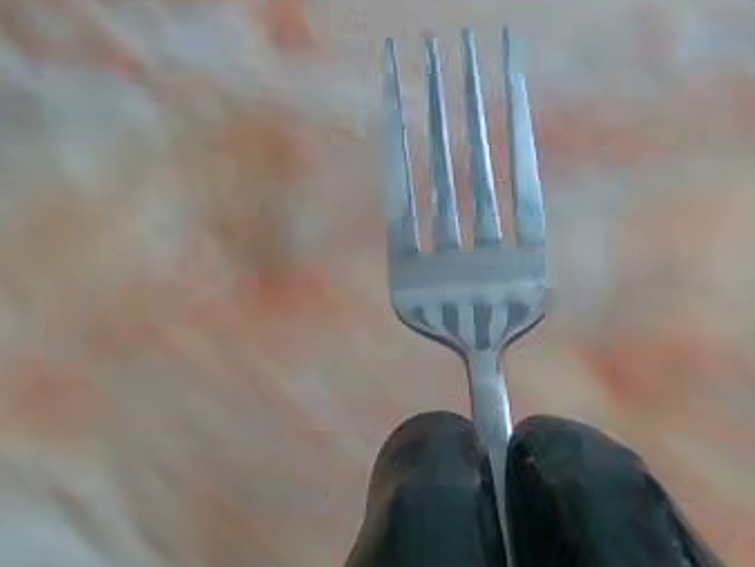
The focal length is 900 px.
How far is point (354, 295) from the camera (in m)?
0.281
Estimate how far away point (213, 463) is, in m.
0.223
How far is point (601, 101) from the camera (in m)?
0.409
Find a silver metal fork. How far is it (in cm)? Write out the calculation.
Pixel: (474, 295)
Opposite edges: (389, 285), (543, 277)
Span in pixels = √((543 - 389)² + (285 - 277)²) = 154 px
Actual span ≈ 2.2 cm
Depth = focal length · actual span / span in pixels = 900 · 2.2 / 154 = 12.9 cm
